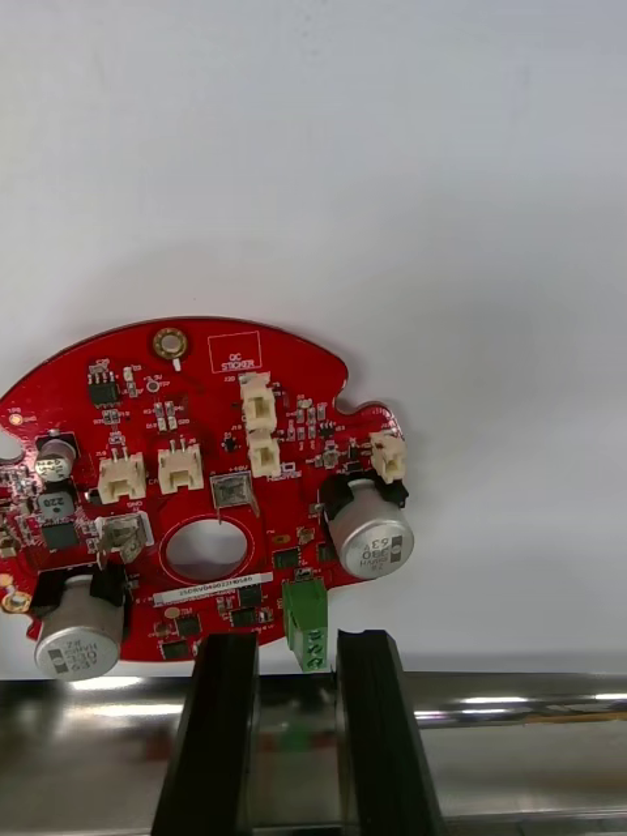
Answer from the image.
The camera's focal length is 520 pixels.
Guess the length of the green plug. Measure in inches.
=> 0.9 in
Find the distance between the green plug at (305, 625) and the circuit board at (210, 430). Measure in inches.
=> 2.0 in
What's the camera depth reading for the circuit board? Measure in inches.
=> 4.0 in
